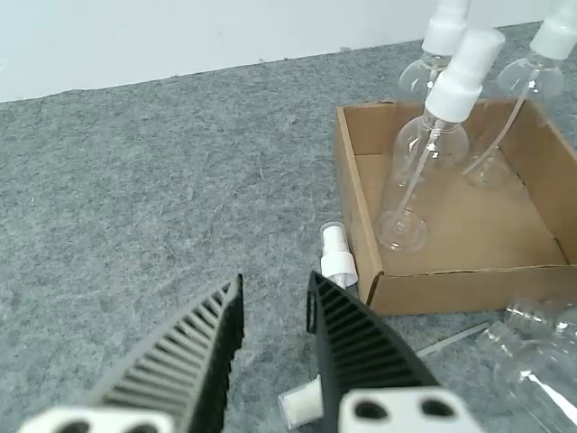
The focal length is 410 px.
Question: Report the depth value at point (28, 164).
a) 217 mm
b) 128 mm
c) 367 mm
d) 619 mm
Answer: c)

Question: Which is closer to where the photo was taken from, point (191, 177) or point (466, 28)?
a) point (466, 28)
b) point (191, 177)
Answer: a)

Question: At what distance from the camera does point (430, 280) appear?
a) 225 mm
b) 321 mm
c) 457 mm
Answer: a)

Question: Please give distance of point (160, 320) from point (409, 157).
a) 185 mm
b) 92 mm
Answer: a)

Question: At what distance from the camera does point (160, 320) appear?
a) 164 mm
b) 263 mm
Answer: b)

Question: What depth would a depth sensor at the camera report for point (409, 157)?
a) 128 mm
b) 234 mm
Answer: b)

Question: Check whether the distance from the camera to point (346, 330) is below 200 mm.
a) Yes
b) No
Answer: a)

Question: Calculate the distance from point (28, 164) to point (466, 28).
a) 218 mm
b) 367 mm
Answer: b)

